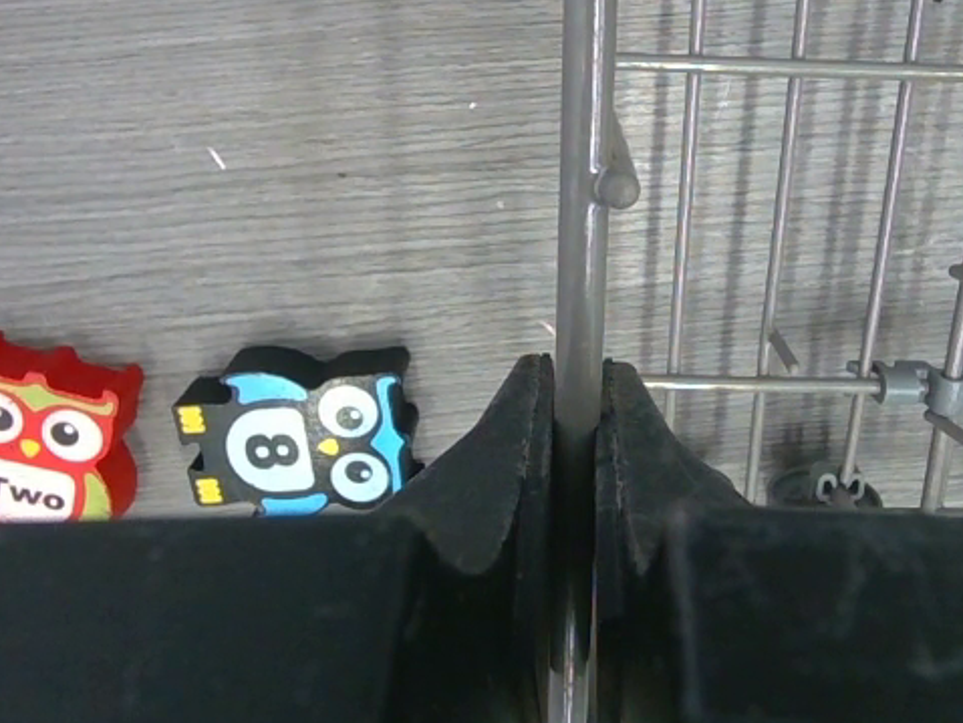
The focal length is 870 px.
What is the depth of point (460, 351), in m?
0.276
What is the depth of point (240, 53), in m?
0.242
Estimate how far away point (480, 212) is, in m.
0.261
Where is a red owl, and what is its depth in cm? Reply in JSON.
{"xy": [37, 466], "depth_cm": 26.1}
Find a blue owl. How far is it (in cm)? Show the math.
Position in the image: (299, 425)
Edge pixels: (178, 430), (411, 430)
Apparent size = 411 - 178 = 233 px
Actual size ≈ 6.9 cm
Distance from the camera = focal length · actual size / apparent size = 870 · 6.9 / 233 = 25.8 cm
